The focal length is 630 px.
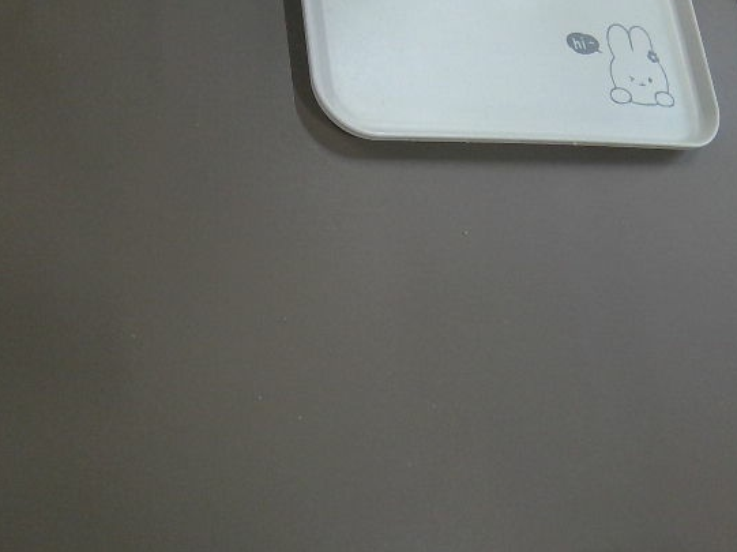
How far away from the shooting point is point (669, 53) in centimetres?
46.4

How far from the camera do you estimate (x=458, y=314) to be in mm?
353

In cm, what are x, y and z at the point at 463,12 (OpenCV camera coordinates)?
(6.1, -16.8, 39.9)

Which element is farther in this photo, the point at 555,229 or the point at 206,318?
the point at 555,229

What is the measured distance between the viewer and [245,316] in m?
0.310

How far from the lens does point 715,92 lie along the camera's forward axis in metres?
0.476

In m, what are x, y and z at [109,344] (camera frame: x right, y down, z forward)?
(-0.115, 0.030, 0.285)

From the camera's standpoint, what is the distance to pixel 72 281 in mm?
285

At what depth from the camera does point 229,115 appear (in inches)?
12.93

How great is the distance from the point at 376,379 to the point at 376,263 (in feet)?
0.202

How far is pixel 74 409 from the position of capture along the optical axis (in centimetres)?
27.5

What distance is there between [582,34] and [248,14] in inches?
9.19

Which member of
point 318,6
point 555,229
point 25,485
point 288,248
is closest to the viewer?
point 25,485

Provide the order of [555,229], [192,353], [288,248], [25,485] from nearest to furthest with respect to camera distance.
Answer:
[25,485] < [192,353] < [288,248] < [555,229]

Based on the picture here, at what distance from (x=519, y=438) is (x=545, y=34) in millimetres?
264

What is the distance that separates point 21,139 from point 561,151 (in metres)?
0.306

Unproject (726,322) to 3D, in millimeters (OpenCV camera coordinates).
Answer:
(245, 32, 427)

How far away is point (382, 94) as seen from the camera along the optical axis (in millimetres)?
364

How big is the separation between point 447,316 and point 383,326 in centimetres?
3.9

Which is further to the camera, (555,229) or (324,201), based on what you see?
(555,229)

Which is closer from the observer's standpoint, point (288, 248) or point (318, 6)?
point (288, 248)

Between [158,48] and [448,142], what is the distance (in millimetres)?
167

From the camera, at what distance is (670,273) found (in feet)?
1.373
